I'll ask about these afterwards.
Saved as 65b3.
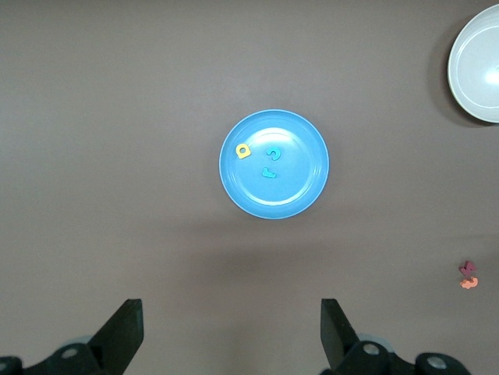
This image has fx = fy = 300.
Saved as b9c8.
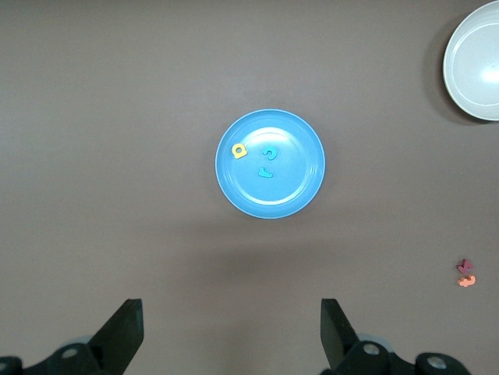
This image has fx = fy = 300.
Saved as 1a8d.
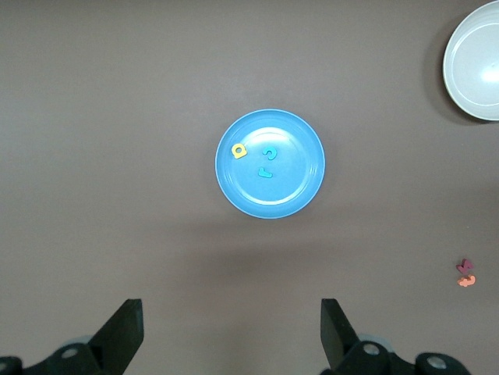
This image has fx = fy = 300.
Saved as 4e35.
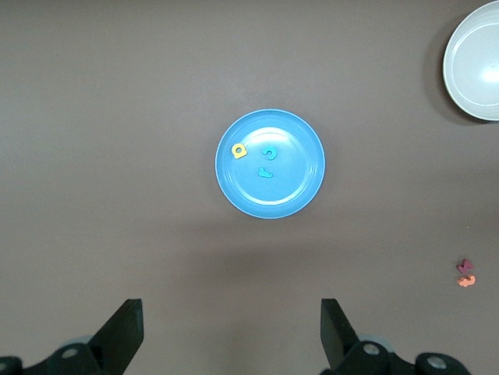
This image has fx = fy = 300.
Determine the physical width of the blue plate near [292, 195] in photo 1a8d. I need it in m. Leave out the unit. 0.198
